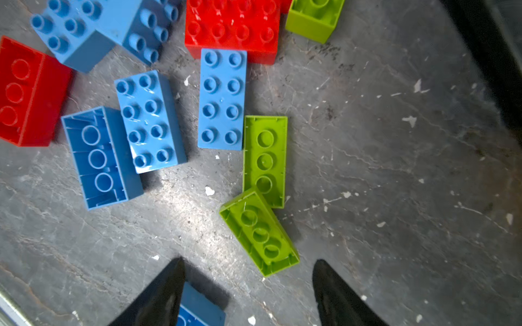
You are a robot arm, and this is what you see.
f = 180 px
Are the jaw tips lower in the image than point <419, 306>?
no

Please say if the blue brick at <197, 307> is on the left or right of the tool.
left

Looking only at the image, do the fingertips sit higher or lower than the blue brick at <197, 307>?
higher

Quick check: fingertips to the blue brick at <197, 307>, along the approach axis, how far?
1.7 centimeters

